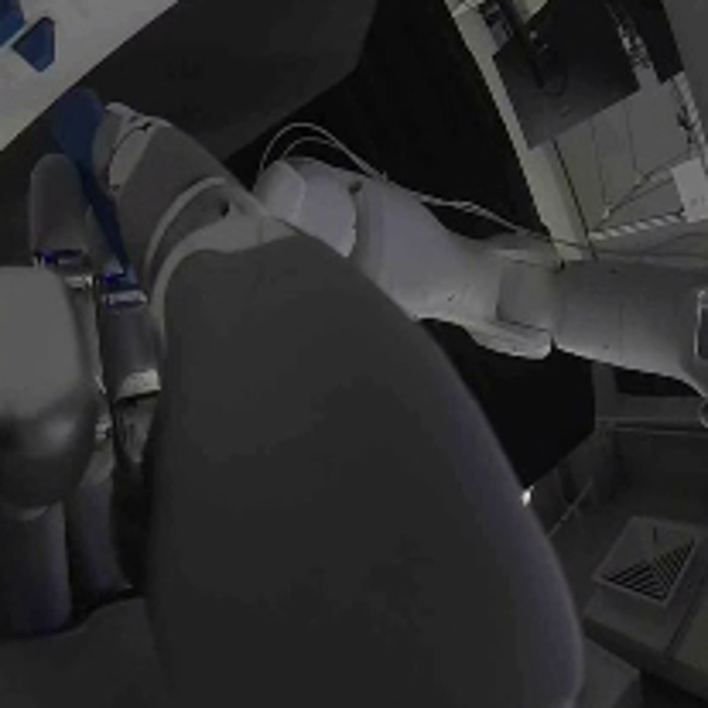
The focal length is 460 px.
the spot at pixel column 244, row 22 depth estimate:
335 millimeters
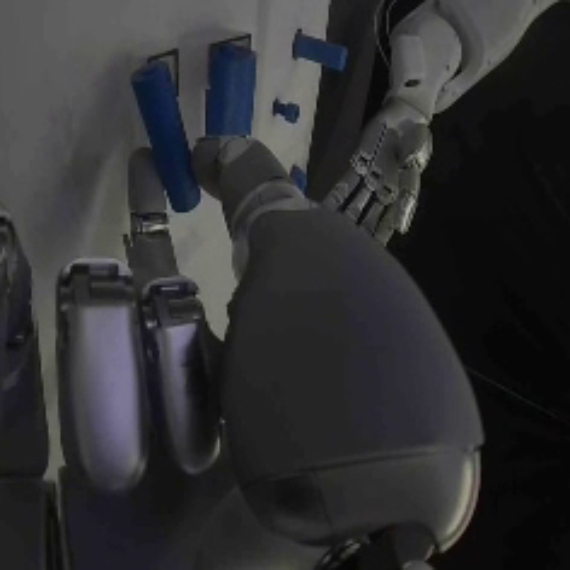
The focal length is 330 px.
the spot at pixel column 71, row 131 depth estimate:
105 millimeters
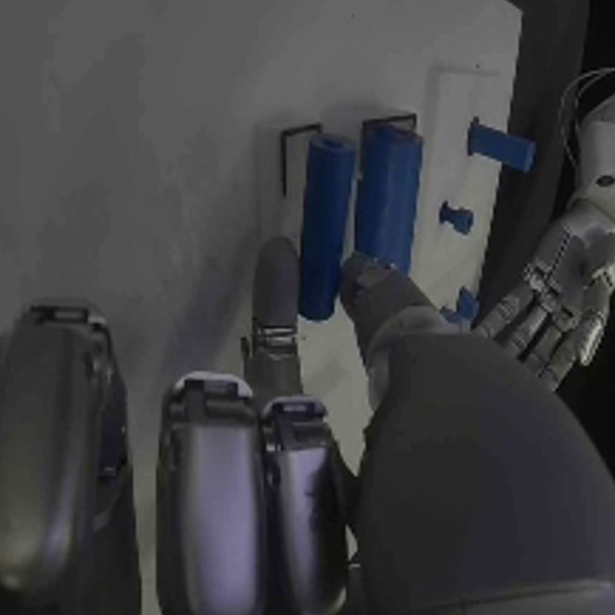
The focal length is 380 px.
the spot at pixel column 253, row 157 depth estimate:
135 millimeters
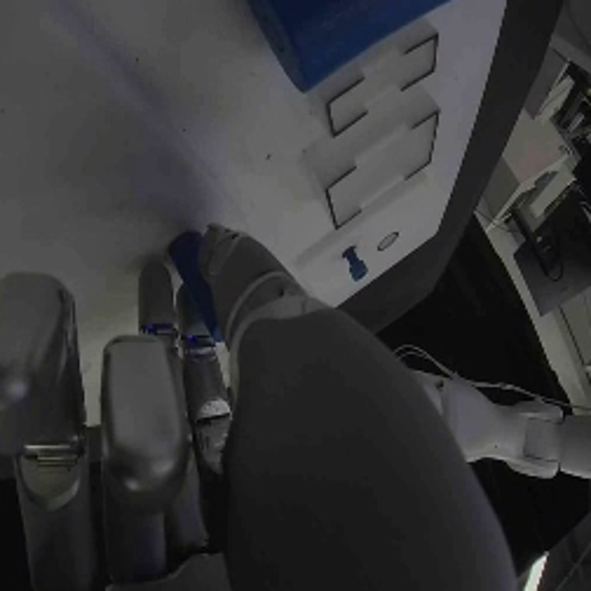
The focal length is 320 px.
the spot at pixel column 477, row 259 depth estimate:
1328 millimeters
